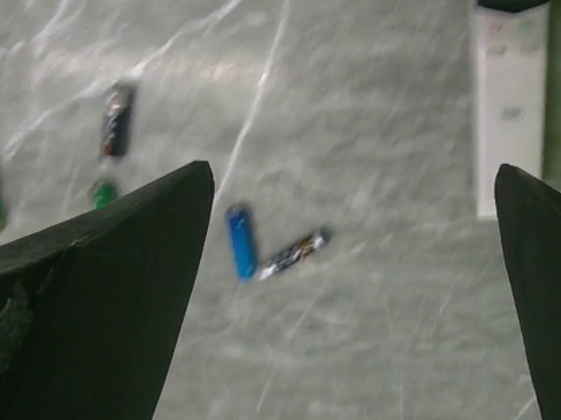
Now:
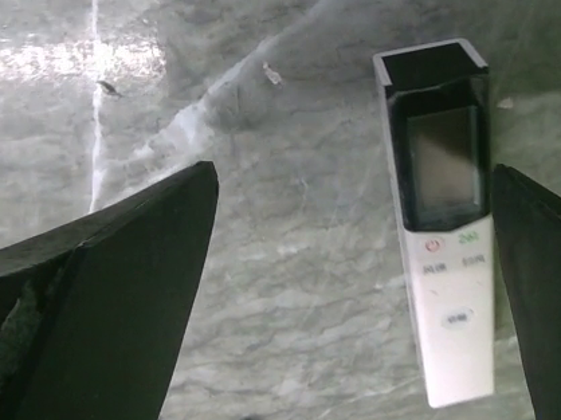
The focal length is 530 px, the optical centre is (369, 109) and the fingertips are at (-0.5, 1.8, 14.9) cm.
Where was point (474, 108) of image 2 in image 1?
out of view
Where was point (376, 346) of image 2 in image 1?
[439, 170]
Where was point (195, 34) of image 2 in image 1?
out of view
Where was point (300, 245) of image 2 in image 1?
[391, 45]
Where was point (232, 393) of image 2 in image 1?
[314, 194]
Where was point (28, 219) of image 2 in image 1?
out of view
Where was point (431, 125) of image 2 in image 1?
out of view
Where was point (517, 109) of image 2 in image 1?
out of view
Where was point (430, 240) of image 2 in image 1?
[495, 21]
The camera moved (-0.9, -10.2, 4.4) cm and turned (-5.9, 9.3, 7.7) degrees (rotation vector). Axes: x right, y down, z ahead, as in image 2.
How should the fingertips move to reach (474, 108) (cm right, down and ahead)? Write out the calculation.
Match in image 1: out of view, so can't triangulate
Depth by eye ≈ 14.4 cm
Right of the camera = (x − centre x) × depth ÷ focal length = (474 − 369) × 14.4 ÷ 530 = 2.9 cm
Down from the camera = (y − centre y) × depth ÷ focal length = (108 − 109) × 14.4 ÷ 530 = 0.0 cm
Offset = (right, down, depth) − fingertips = (2.9, 0.0, 14.4) − (-0.5, 1.8, 14.9) = (3.4, -1.8, -0.5) cm
Between the fingers? maybe
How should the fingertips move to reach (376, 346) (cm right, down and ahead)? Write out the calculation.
Match in image 1: (439, 170)
Lens distortion: small
Without the rotation = (439, 170) rotated by (5.9, -9.3, -7.7) degrees = (356, 111)
Parallax in y = 111 − 346 = -235 px
Pixels from centre = 111 − 109 = 2 px
Depth = (focal length × move down − pixels from centre × move ahead) ÷ parallax = (530 × (-10.2) − 2 × 4.4) ÷ (-235) = (-5406 − 8.8) ÷ (-235) = -5414.8 ÷ (-235) = 23.0 cm
Right of the camera = (x − centre x) × depth ÷ focal length = (376 − 369) × 23.0 ÷ 530 = 0.3 cm
Down from the camera = (y − centre y) × depth ÷ focal length = (346 − 109) × 23.0 ÷ 530 = 10.3 cm
Offset = (right, down, depth) − fingertips = (0.3, 10.3, 23.0) − (-0.5, 1.8, 14.9) = (0.8, 8.5, 8.1) cm
Between the fingers? no
